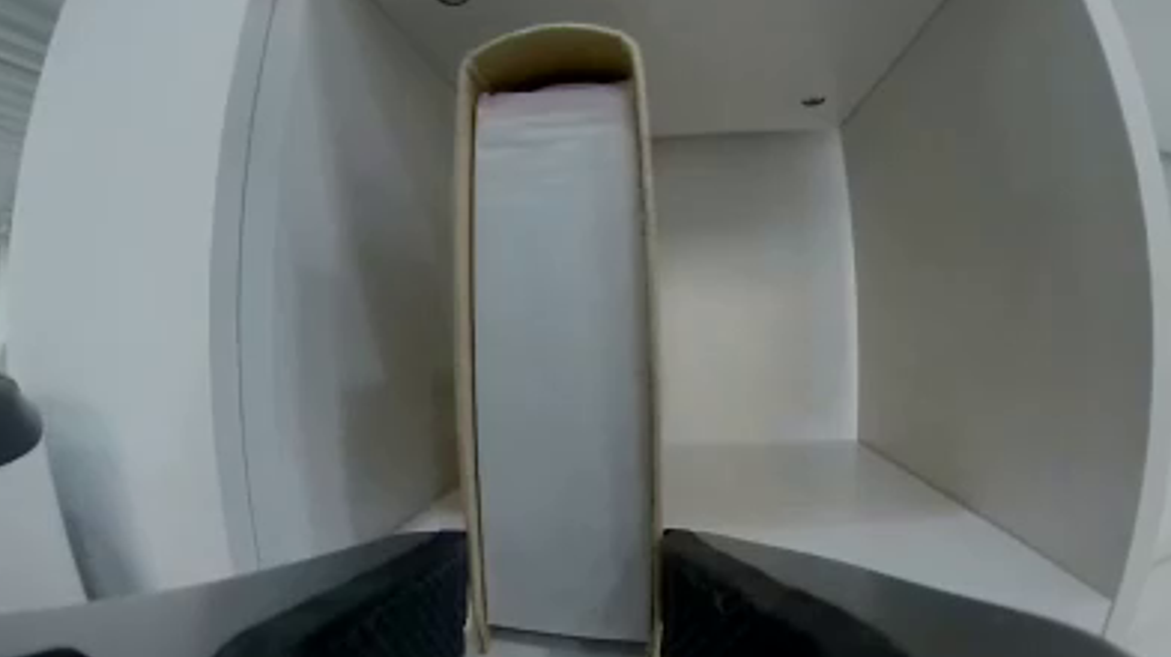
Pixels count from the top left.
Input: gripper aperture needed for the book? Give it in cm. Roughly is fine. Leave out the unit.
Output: 5
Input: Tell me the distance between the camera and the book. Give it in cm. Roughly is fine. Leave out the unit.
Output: 10
